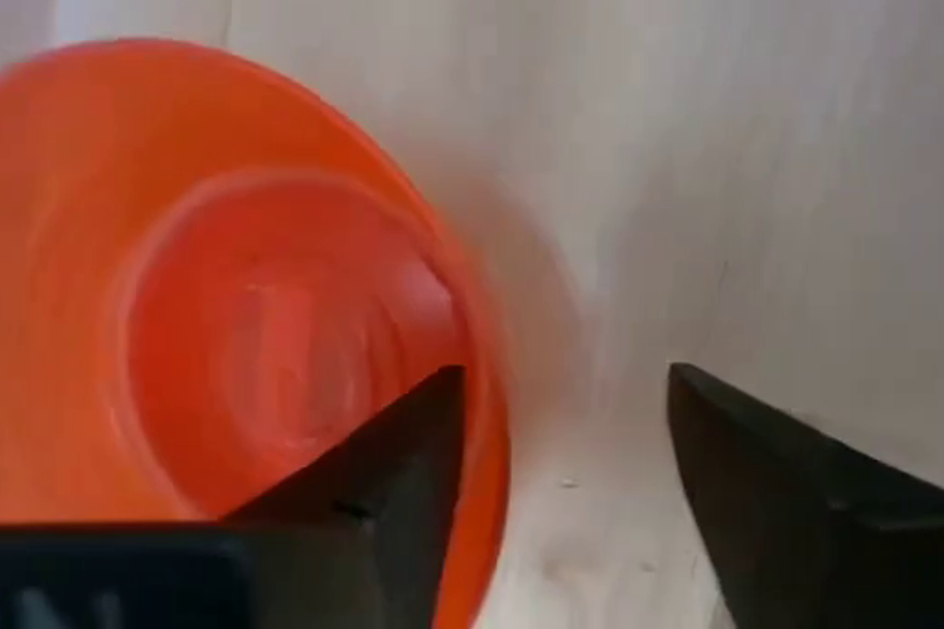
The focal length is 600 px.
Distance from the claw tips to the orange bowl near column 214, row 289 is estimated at 9 cm.
